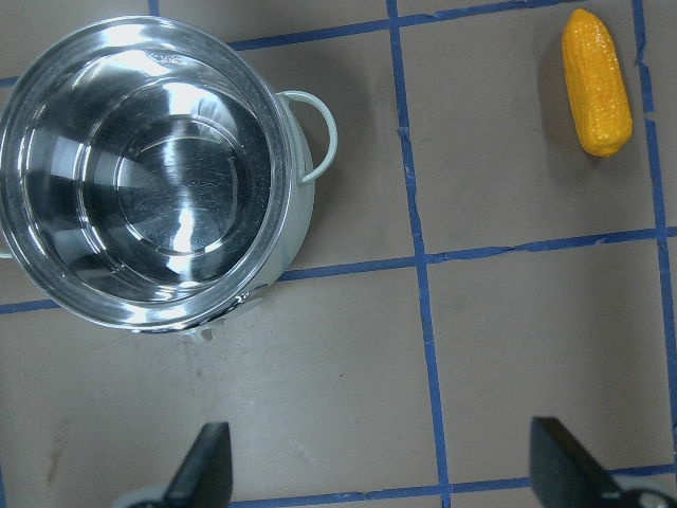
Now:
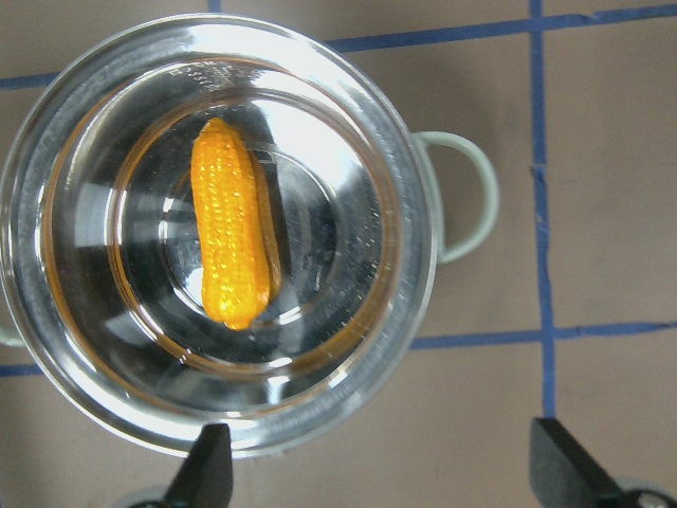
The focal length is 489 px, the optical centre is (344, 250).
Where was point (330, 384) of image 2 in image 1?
[228, 274]
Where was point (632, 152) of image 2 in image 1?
[473, 115]
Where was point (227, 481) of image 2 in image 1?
on the gripper
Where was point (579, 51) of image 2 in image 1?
[427, 41]
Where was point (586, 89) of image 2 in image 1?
[435, 69]
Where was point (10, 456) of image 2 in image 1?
out of view
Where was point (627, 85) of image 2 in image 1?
[466, 64]
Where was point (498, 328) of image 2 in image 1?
[382, 256]
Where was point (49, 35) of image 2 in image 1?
[32, 48]
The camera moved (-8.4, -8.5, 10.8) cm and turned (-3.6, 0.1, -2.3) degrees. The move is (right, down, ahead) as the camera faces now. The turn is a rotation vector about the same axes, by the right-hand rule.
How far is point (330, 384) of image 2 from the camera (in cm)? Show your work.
In image 1: (228, 274)
Lens distortion: small
With the camera's turn undone = (228, 274) rotated by (3.6, -0.1, 2.3) degrees = (227, 239)
Shift in y = 239 − 384 = -145 px
Pixels from centre = 239 − 250 = -11 px
Depth = (focal length × move down − pixels from centre × move ahead) ÷ shift = (489 × (-8.5) − (-11) × 10.8) ÷ (-145) = (-4156.5 − (-118.8)) ÷ (-145) = -4037.7 ÷ (-145) = 27.8 cm
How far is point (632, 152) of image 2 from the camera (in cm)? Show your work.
In image 1: (473, 115)
Lens distortion: small
With the camera's turn undone = (473, 115) rotated by (3.6, -0.1, 2.3) degrees = (481, 87)
Shift in x = 481 − 632 = -151 px
Pixels from centre = 481 − 344 = 137 px
Depth = (focal length × move right − pixels from centre × move ahead) ÷ shift = (489 × (-8.4) − 137 × 10.8) ÷ (-151) = (-4107.6 − 1479.6) ÷ (-151) = -5587.2 ÷ (-151) = 37.0 cm
